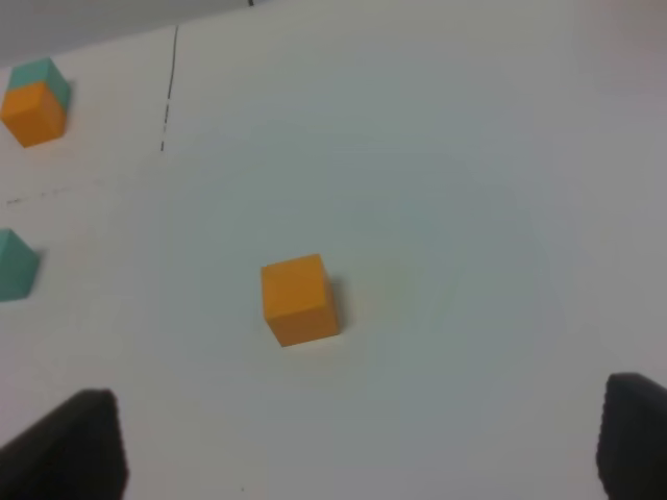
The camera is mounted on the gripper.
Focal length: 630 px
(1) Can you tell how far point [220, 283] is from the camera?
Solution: 17.9 inches
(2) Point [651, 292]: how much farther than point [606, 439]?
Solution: 10.5 inches
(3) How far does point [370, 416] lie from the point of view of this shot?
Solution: 14.5 inches
